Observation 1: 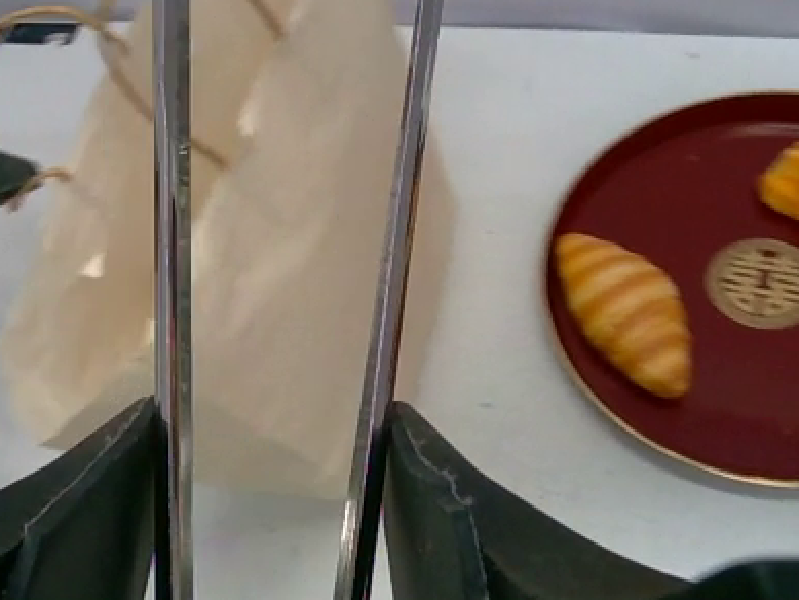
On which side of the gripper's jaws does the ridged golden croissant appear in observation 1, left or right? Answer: right
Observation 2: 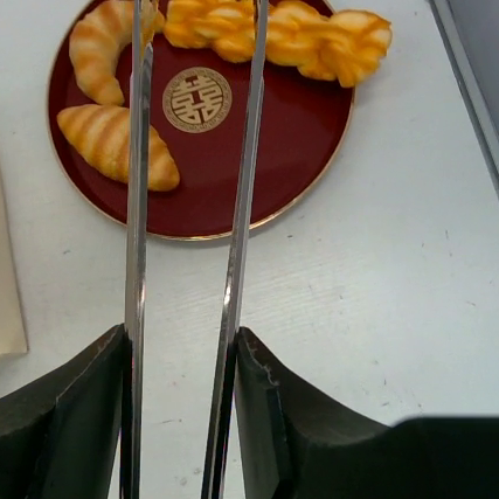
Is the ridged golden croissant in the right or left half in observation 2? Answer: left
